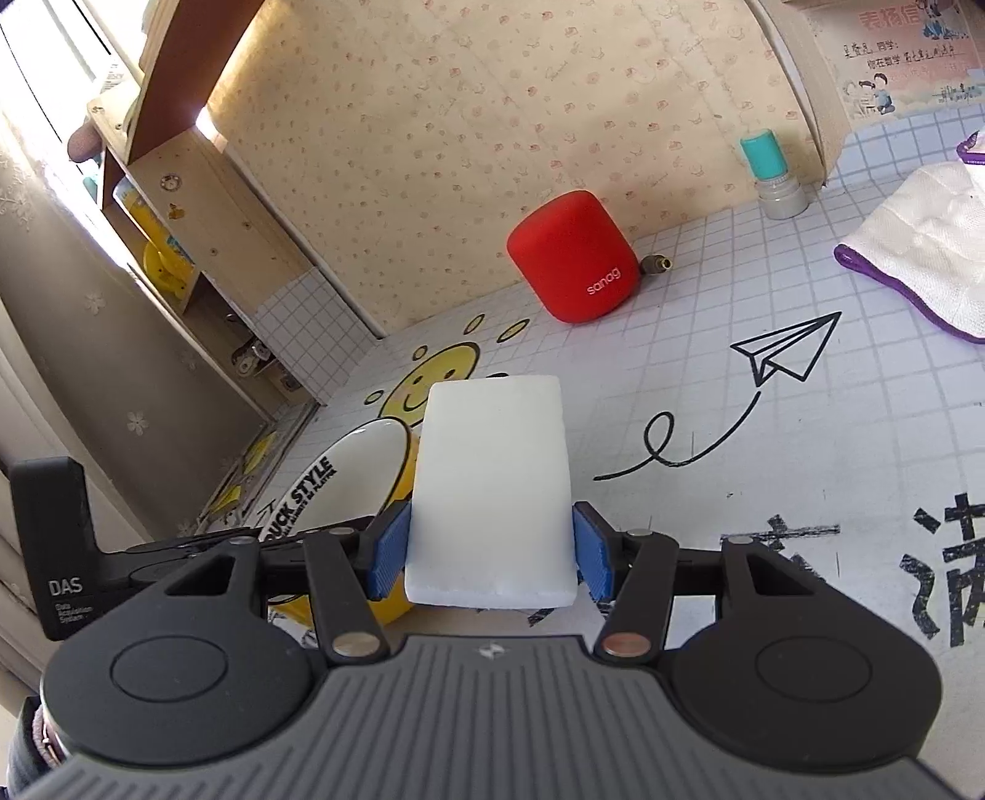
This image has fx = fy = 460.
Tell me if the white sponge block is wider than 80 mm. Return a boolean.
False
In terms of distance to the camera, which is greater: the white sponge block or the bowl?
The bowl.
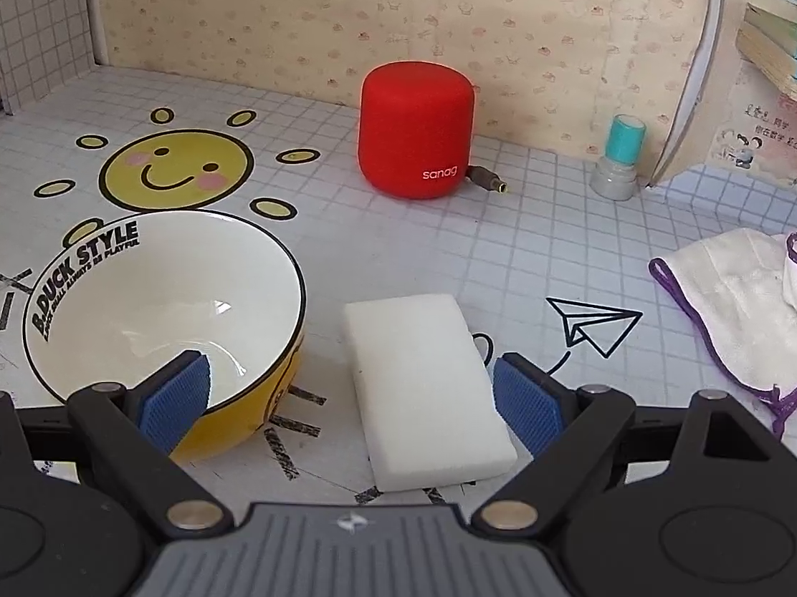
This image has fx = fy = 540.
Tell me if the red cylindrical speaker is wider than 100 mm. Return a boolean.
False
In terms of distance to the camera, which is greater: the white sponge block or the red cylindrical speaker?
The red cylindrical speaker.
